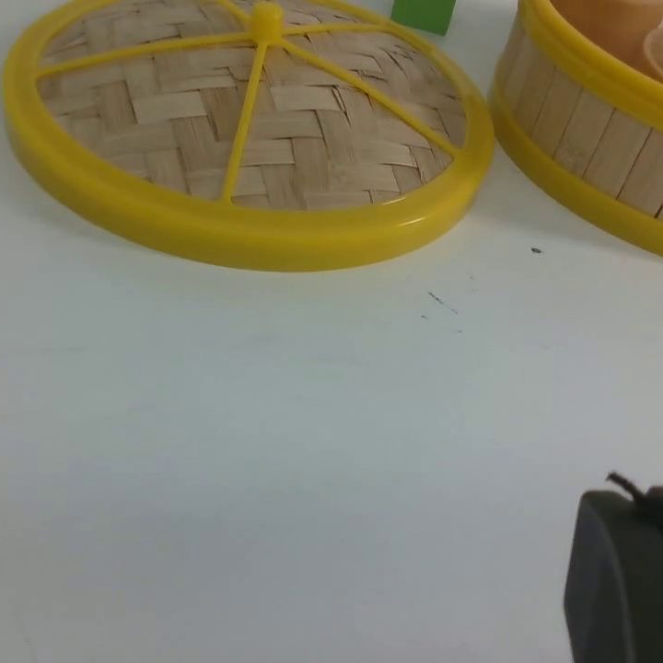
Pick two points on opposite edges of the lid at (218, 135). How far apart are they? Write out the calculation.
Actual size: about 21.1 cm
Edges: (9, 135), (494, 135)
Size in the image = 494 - 9 = 485 px
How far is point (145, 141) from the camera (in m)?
0.323
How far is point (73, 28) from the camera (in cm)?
37.8
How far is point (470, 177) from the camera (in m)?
0.356
